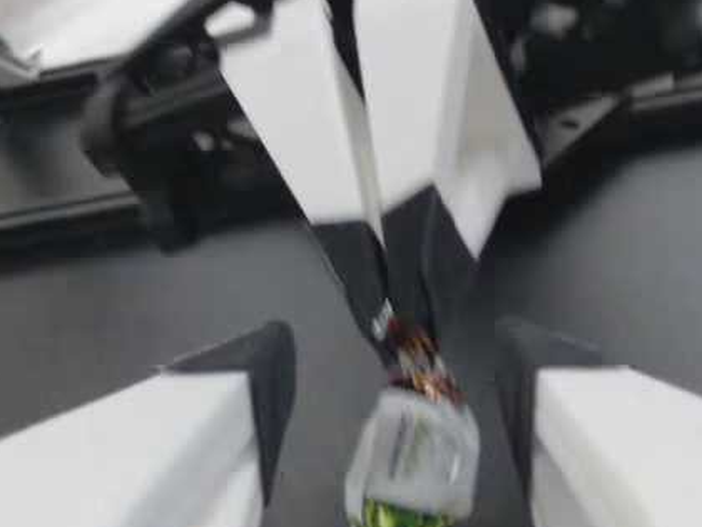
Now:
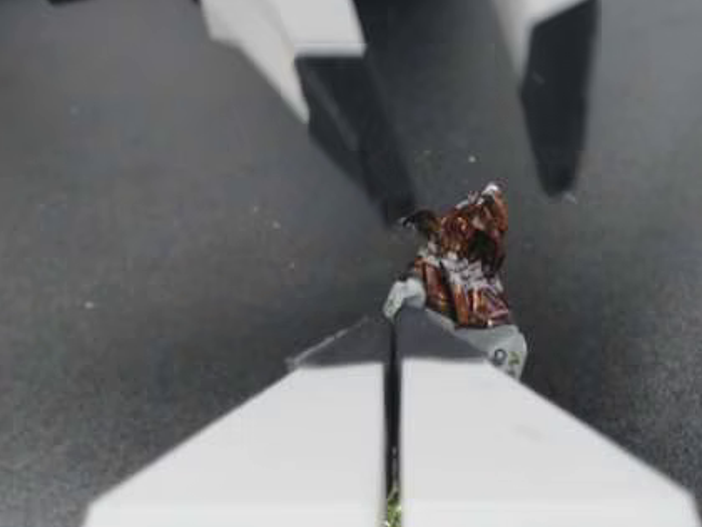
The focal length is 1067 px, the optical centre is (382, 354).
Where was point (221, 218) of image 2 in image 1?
[337, 459]
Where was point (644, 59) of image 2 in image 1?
out of view
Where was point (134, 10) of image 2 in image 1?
[264, 271]
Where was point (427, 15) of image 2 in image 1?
[529, 284]
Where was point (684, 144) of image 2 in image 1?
out of view
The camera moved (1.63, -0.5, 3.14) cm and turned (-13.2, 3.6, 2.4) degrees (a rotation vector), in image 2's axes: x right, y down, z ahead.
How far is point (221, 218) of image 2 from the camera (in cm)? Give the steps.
In image 1: (337, 459)
Lens distortion: small
Corrected for the turn = (337, 459) rotated by (13.2, -3.6, -2.4) degrees = (268, 215)
Parallax in x = 268 - 221 = 47 px
Pixels from centre = 268 - 382 = -114 px
Depth = (focal length · move right - pixels from centre · move ahead) / parallax = (1067 · 1.63 - (-114) · 3.14) / 47 = (1739.21 - (-357.96)) / 47 = 2097.17 / 47 = 44.6 cm
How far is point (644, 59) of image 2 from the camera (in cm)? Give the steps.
In image 1: out of view, so can't triangulate
Depth ≈ 44.3 cm
